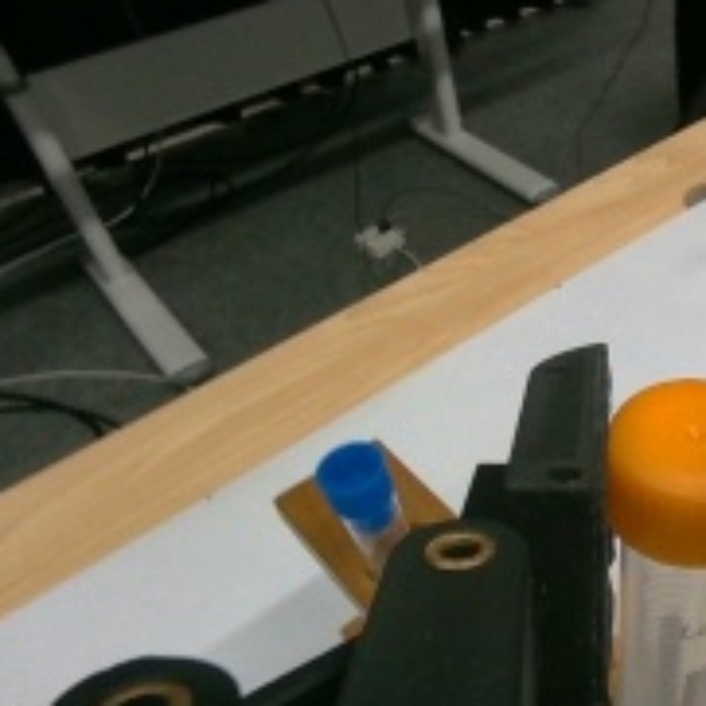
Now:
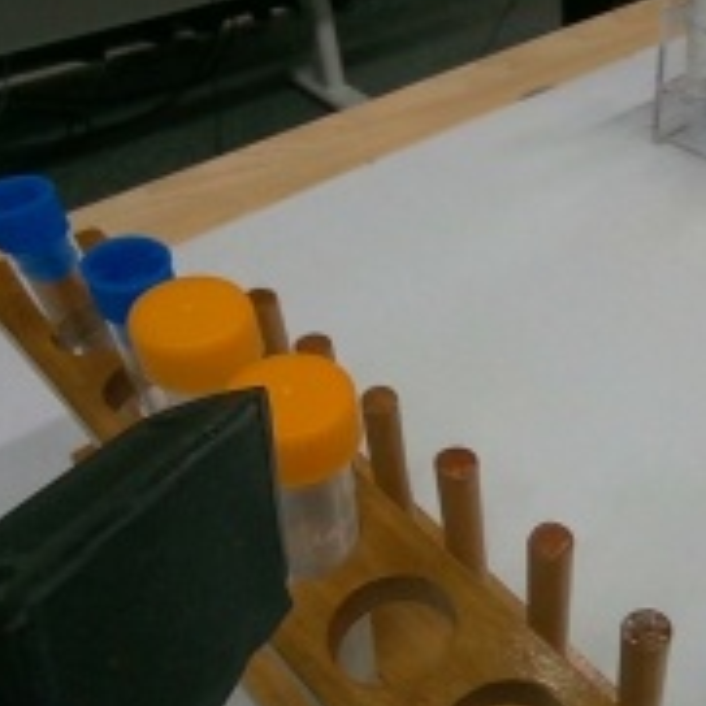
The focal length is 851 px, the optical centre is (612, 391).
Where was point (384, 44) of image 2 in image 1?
[497, 87]
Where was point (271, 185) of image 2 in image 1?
[459, 306]
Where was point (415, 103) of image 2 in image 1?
[582, 208]
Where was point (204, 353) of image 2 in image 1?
hidden
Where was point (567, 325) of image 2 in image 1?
out of view
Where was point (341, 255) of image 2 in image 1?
hidden
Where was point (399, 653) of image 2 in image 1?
out of view
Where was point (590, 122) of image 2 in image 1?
out of view
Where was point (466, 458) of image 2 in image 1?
out of view
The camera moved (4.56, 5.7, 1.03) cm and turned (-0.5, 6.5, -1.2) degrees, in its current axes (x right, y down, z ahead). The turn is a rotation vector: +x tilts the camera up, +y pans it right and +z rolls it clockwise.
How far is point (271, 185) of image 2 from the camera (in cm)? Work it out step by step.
Same point in image 1: (459, 306)
Lens distortion: small
With the camera's turn undone = (459, 306) rotated by (0.5, -6.5, 1.2) degrees = (359, 292)
Parallax in y = 292 − 185 = 107 px
Pixels from centre = 292 − 391 = -99 px
Depth = (focal length × move down − pixels from centre × move ahead) / parallax = (851 × 5.7 − (-99) × 1.03) / 107 = (4850.7 − (-101.97)) / 107 = 4952.67 / 107 = 46.3 cm
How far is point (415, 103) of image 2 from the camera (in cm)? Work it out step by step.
Same point in image 1: (582, 208)
Lens distortion: small
With the camera's turn undone = (582, 208) rotated by (0.5, -6.5, 1.2) degrees = (488, 197)
Parallax in y = 197 − 103 = 94 px
Pixels from centre = 197 − 391 = -194 px
Depth = (focal length × move down − pixels from centre × move ahead) / parallax = (851 × 5.7 − (-194) × 1.03) / 94 = (4850.7 − (-199.82)) / 94 = 5050.52 / 94 = 53.7 cm
